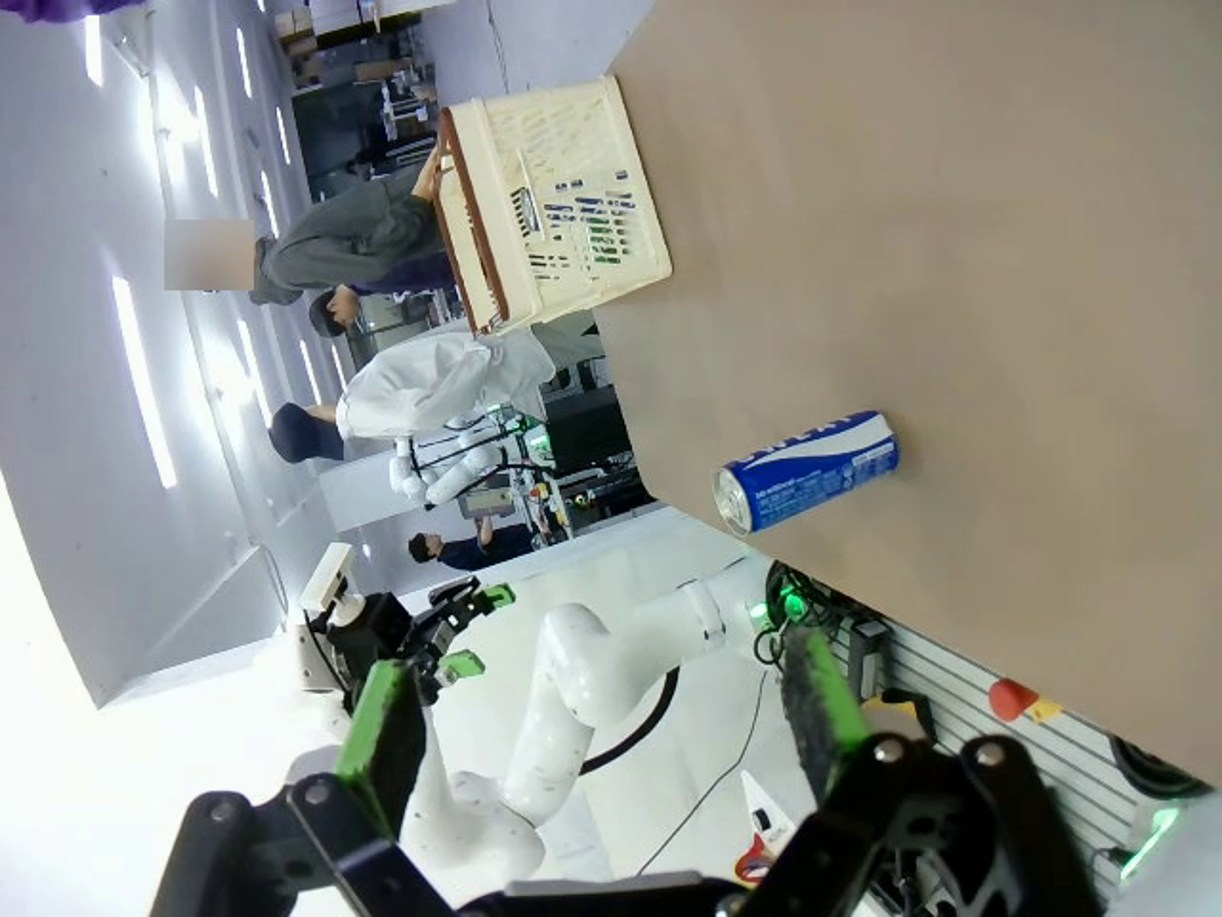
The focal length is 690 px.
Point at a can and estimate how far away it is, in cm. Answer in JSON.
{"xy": [806, 472], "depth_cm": 46.0}
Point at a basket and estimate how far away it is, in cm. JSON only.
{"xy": [556, 201], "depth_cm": 71.3}
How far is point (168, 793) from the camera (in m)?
1.310
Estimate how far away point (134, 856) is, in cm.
127.8
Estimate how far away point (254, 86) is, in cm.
527.9
